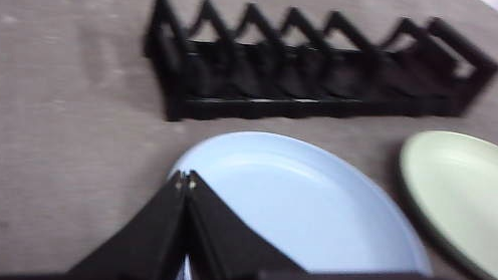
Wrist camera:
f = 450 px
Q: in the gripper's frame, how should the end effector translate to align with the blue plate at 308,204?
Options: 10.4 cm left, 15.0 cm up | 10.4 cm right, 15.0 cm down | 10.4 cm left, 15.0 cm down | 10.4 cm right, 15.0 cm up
10.4 cm right, 15.0 cm down
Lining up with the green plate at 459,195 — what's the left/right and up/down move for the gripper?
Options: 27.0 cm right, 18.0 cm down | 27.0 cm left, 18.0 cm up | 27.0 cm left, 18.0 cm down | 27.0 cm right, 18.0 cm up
27.0 cm right, 18.0 cm down
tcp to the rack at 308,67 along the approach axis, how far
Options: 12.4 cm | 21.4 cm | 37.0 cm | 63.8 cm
37.0 cm
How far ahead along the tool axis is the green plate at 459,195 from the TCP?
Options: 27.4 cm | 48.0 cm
27.4 cm
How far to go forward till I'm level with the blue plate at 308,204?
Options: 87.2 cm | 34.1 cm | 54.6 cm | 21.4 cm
21.4 cm
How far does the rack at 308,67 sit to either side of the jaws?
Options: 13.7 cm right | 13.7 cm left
13.7 cm right
